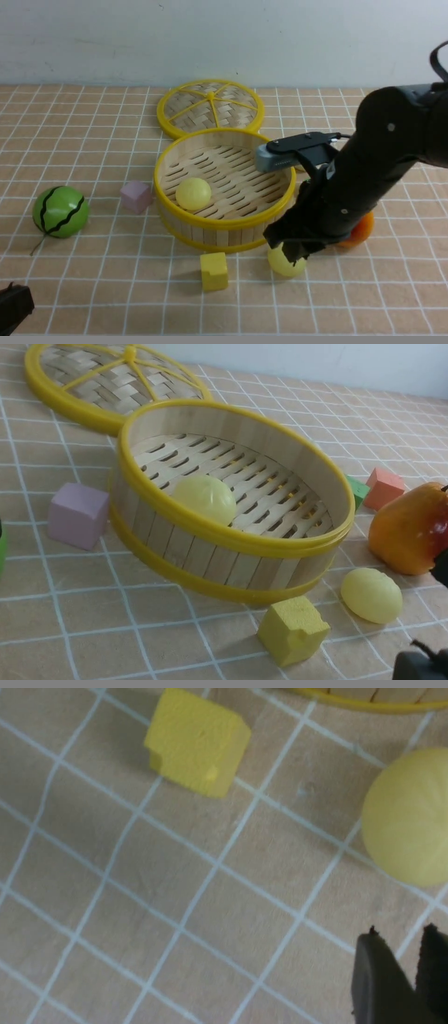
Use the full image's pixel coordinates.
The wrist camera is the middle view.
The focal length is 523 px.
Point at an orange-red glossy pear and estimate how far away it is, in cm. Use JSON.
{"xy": [410, 526], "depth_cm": 50.0}
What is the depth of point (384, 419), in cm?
91.2
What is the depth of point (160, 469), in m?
0.495
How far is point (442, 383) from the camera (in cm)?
109.9
